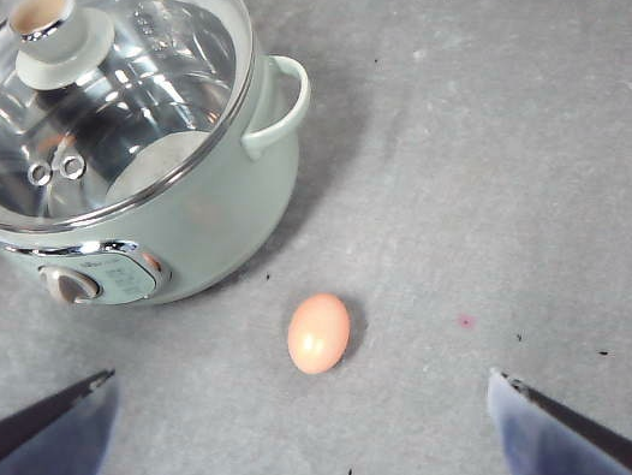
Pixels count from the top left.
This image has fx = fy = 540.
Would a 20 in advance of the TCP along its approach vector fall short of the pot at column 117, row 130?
no
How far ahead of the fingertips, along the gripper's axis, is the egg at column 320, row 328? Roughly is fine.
0.22 m or so.
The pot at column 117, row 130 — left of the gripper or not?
yes
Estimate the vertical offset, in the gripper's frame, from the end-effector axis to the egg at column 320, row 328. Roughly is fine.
The gripper should go 0.09 m down.
